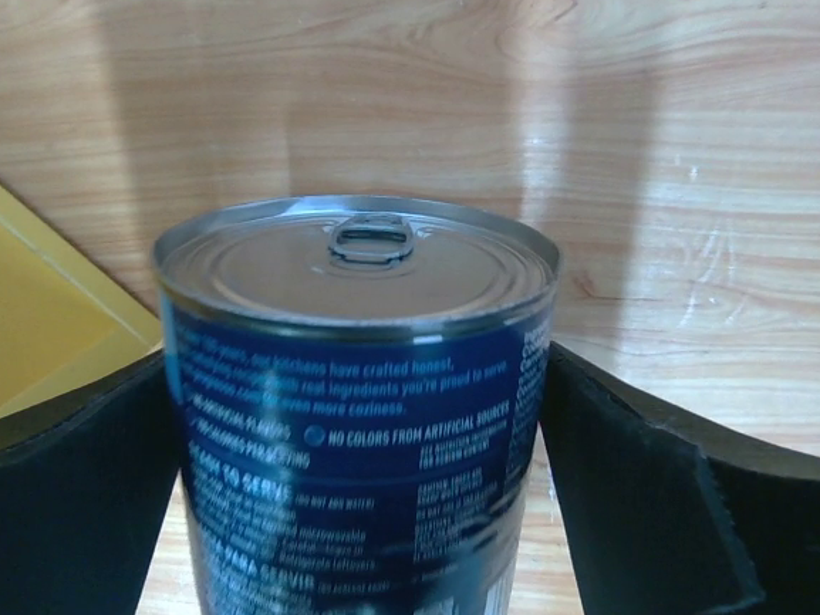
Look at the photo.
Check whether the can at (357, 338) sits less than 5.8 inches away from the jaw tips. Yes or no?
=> yes
